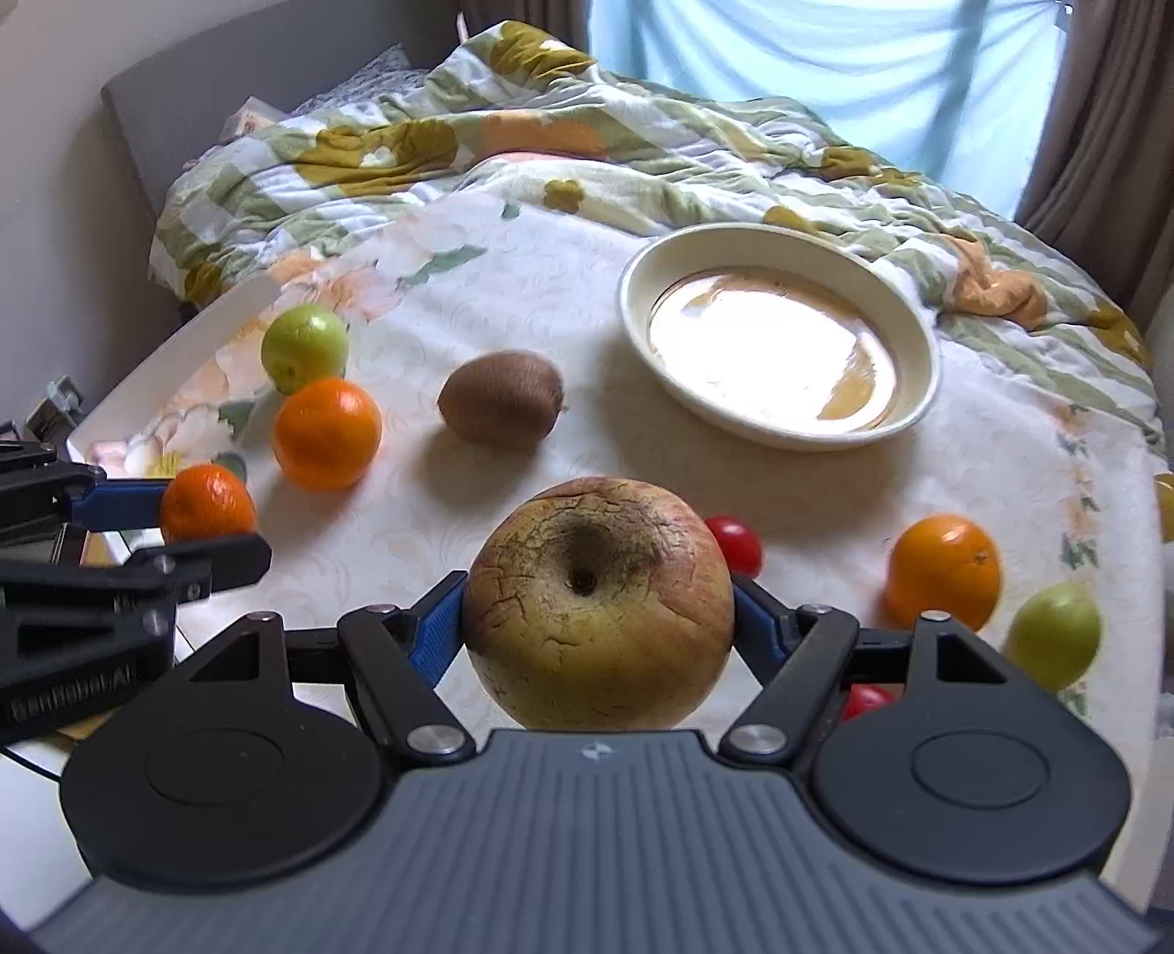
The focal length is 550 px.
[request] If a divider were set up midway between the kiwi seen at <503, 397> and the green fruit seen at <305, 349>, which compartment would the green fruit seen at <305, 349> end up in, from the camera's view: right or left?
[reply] left
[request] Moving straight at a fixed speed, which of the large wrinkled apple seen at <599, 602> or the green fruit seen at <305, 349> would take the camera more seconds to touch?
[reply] the green fruit
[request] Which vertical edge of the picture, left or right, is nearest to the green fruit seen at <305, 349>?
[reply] left
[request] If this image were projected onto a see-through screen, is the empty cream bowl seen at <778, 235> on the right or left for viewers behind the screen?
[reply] left
